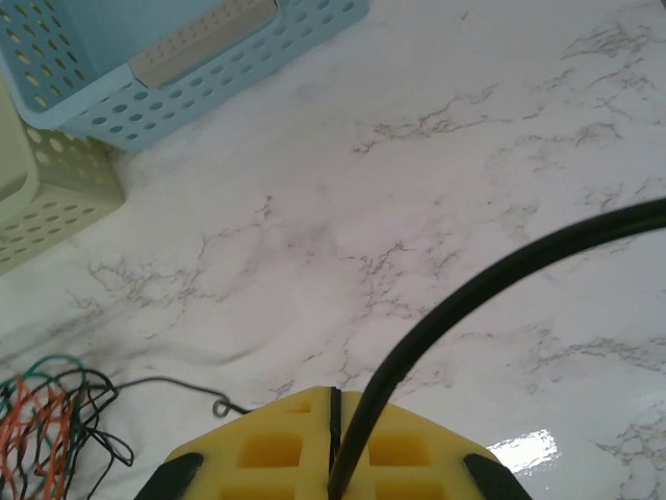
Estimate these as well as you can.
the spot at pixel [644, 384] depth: 232 mm
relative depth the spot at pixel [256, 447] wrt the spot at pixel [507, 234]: -179 mm
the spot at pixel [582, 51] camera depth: 249 mm
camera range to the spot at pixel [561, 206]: 245 mm
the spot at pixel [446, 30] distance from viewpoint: 264 mm
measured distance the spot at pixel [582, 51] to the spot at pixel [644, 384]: 200 mm
